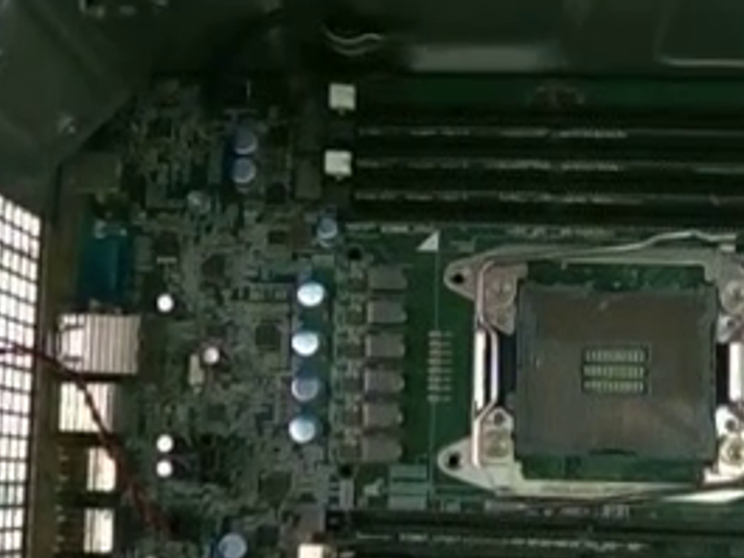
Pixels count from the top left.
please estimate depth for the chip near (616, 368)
13.0 in
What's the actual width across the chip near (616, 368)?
2.3 in
